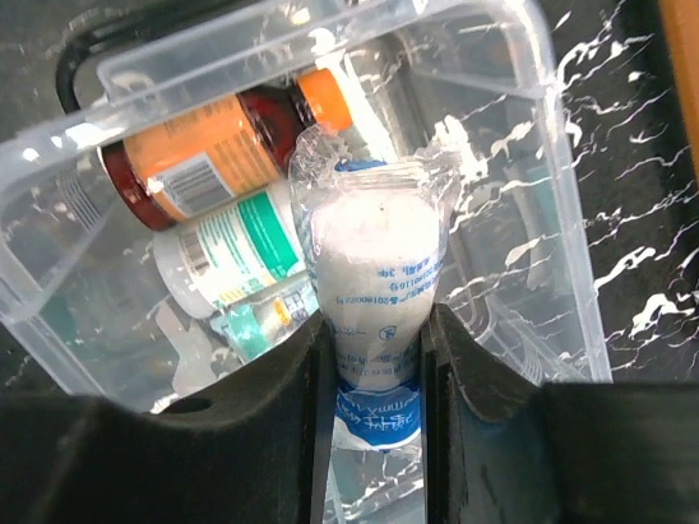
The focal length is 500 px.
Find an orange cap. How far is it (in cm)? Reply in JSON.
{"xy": [319, 86], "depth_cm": 21.0}
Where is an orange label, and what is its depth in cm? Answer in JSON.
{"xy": [206, 158], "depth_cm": 19.8}
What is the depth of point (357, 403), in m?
0.134
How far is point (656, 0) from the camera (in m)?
0.277
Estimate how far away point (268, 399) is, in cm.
7.2
